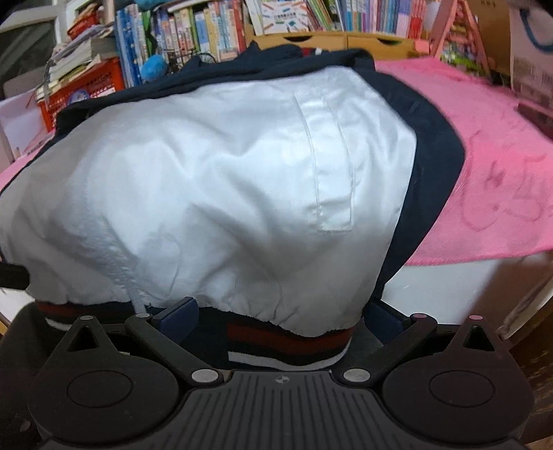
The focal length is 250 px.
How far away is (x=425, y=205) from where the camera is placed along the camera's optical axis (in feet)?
0.397

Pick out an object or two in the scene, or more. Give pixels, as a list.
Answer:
- striped hem (290, 340)
- table (449, 287)

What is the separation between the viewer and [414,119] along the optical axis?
13.0cm

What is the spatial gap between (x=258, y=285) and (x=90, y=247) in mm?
110

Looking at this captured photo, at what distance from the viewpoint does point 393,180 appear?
116mm

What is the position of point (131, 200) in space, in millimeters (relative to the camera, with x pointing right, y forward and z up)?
(-83, 124, 20)

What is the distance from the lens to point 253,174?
11.8cm

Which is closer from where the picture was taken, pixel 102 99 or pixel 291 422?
pixel 291 422

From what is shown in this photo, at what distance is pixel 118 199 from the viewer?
12.3cm

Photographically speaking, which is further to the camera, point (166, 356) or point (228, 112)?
point (228, 112)

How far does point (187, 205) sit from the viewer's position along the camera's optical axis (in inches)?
4.86

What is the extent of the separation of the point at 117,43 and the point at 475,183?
0.816 meters

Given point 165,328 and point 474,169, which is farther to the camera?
point 474,169

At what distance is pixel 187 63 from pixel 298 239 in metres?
0.510

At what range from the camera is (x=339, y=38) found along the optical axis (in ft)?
1.632

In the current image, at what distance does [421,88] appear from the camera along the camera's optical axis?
274 mm

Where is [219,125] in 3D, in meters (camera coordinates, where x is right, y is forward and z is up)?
(-0.037, 0.139, 0.065)

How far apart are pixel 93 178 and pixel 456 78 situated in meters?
0.614
